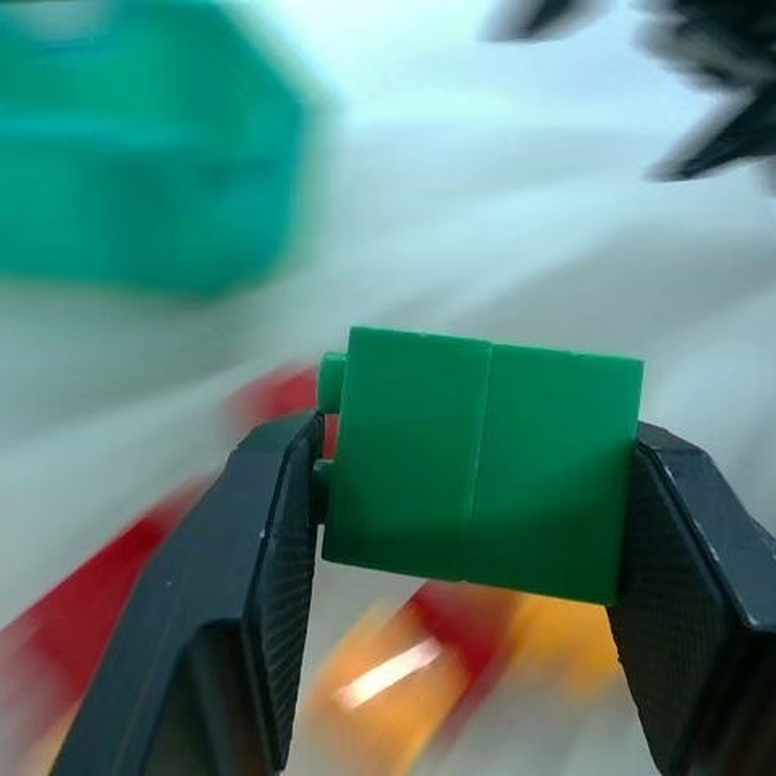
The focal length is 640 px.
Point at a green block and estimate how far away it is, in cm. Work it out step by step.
Position in the image: (480, 464)
Edges: (338, 446), (626, 482)
Size in the image = √((626 - 338)² + (482 - 446)²) = 290 px
Physical size ≈ 3.9 cm
Distance = focal length · physical size / size in the image = 640 · 3.9 / 290 = 8.6 cm
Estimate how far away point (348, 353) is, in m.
0.089
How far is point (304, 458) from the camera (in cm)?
8.8
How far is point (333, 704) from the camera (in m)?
0.154
